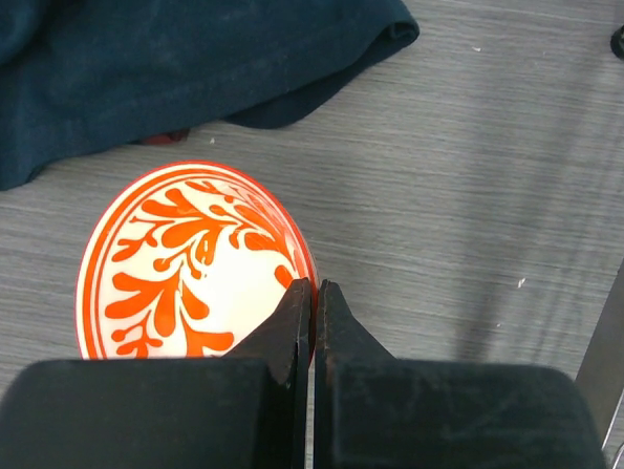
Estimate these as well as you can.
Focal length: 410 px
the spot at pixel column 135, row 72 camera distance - 0.227 m
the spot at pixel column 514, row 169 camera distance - 0.243 m
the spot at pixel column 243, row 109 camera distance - 0.230 m
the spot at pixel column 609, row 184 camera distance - 0.240 m
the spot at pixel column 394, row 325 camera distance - 0.235 m
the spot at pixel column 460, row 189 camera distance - 0.243 m
